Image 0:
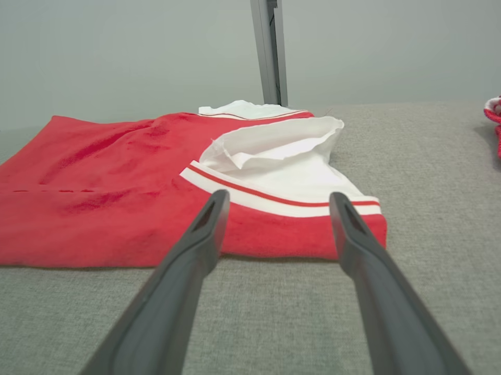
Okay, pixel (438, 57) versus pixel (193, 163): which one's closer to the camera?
Pixel (193, 163)
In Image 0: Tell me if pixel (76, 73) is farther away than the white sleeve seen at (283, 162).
Yes
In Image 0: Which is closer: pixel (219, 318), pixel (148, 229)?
Pixel (219, 318)
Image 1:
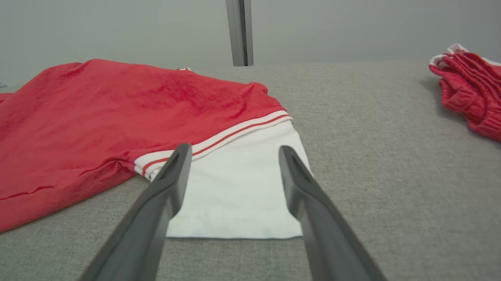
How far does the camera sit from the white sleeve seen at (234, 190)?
Approximately 168mm
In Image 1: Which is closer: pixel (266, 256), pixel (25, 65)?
Pixel (266, 256)
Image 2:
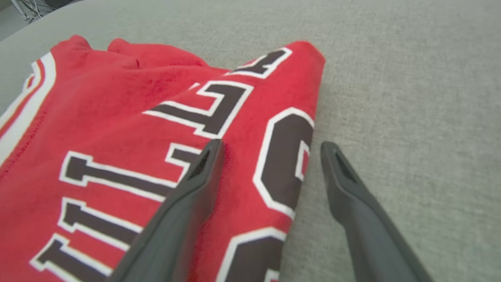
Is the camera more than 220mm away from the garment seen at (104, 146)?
No
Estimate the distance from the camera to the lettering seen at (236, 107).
Approximately 105mm
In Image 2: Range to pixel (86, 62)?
Approximately 175mm
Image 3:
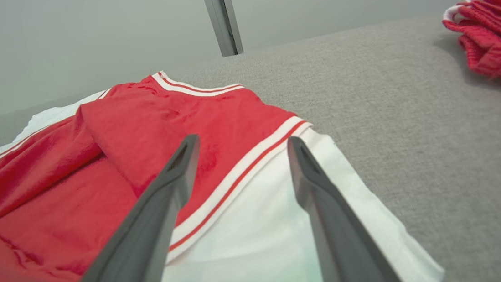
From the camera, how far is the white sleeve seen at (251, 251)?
Approximately 122mm
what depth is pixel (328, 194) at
Approximately 75mm
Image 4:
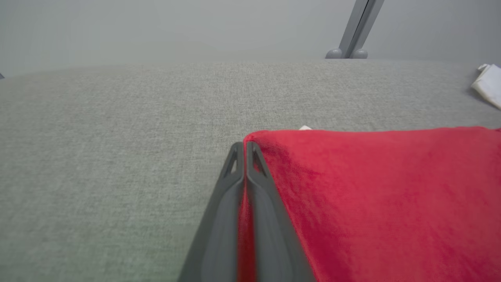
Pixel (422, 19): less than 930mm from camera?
Yes
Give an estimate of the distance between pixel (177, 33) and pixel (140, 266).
Approximately 503mm
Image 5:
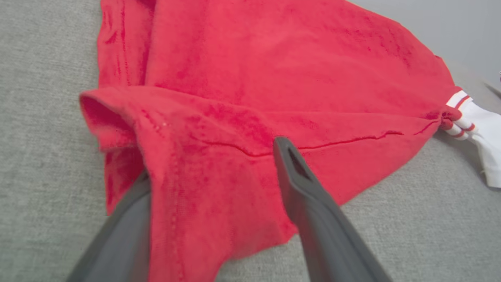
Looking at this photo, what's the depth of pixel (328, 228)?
Approximately 70mm
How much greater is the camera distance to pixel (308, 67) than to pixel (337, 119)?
Approximately 39mm
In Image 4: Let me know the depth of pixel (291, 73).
Approximately 199mm
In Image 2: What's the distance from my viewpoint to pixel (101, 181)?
Approximately 104mm
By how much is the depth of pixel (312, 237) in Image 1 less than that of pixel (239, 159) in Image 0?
119mm
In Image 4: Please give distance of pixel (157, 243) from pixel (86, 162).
Approximately 75mm
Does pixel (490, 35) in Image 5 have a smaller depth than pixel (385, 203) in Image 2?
No
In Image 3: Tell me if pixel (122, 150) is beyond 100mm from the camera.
Yes
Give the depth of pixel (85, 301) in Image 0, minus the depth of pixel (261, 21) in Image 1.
-433mm
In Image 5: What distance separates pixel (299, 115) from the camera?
Approximately 178mm
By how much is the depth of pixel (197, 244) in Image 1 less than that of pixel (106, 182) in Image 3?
38mm
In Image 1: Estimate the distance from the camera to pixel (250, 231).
Approximately 147mm
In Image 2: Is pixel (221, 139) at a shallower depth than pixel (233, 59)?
Yes
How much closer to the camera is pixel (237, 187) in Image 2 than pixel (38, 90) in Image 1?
205mm
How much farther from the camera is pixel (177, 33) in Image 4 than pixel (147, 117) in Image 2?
352mm
